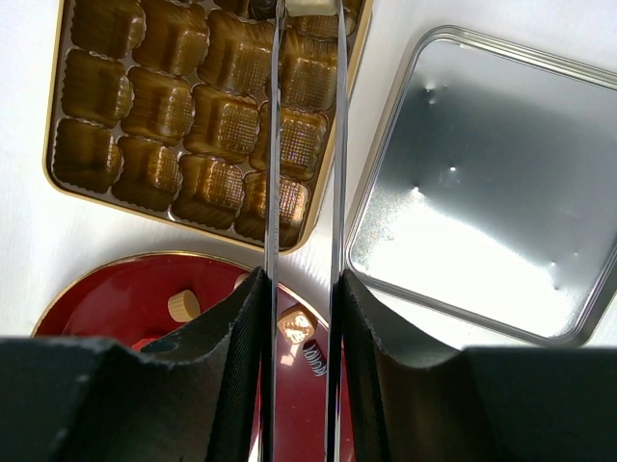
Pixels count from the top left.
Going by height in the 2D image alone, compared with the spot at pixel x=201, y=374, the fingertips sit higher.
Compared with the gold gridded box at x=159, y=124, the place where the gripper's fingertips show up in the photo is lower.
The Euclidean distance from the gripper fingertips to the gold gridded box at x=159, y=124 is 18.1 centimetres.
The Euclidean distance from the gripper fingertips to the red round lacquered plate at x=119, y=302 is 23.1 centimetres.
